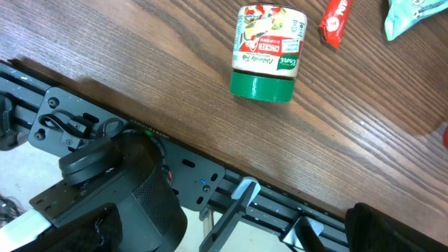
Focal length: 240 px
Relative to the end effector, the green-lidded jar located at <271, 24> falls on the right.
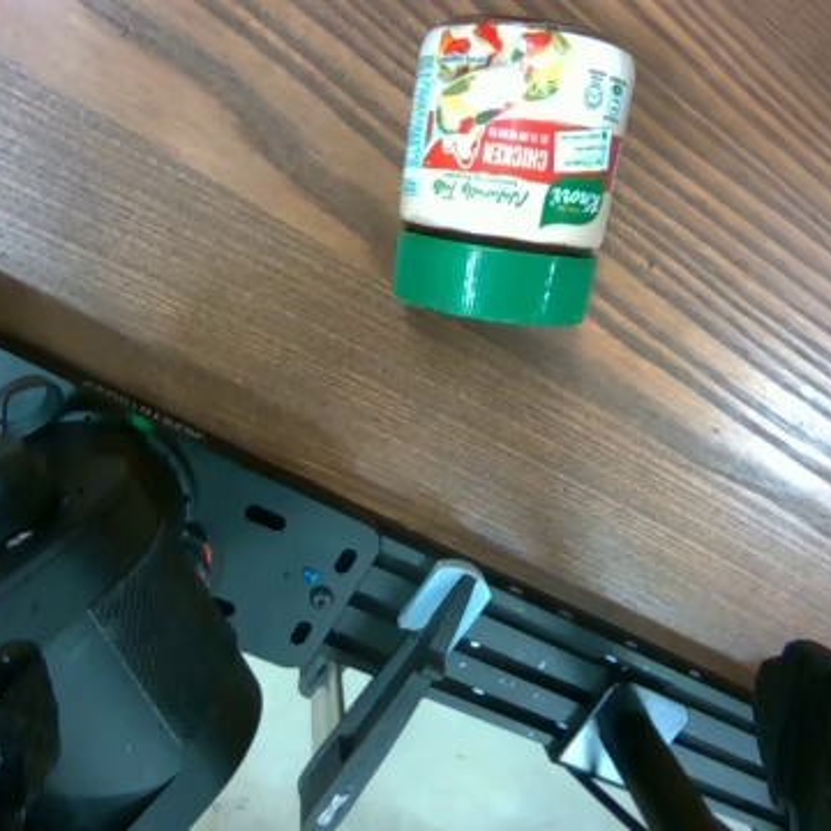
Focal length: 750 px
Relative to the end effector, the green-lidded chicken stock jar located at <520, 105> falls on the right.
